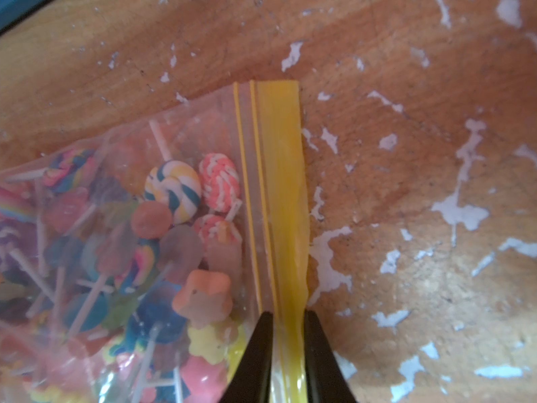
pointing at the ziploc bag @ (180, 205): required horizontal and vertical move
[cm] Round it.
5 centimetres left, then 4 centimetres up

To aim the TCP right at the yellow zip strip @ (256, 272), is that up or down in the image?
up

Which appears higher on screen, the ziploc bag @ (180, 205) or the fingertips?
the ziploc bag @ (180, 205)

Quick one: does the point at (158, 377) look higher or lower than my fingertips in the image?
lower

